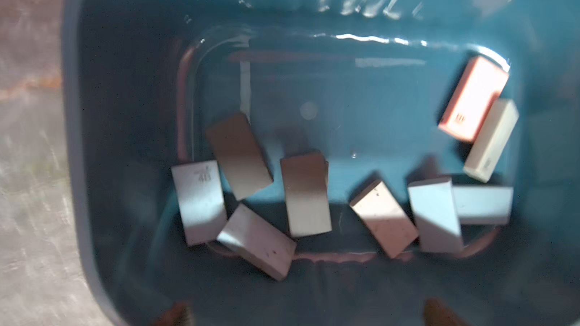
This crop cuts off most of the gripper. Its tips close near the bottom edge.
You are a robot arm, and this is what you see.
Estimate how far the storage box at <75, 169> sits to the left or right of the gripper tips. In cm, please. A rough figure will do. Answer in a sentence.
With respect to the gripper tips, the lateral displacement of the storage box at <75, 169> is 8 centimeters to the left.
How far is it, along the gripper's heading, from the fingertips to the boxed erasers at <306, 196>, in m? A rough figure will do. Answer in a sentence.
The forward offset of the boxed erasers at <306, 196> from the gripper's fingertips along the approach axis is 0.06 meters.
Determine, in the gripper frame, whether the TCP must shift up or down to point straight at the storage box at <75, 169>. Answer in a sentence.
For pointing at the storage box at <75, 169>, the required vertical shift in the gripper's own frame is up.
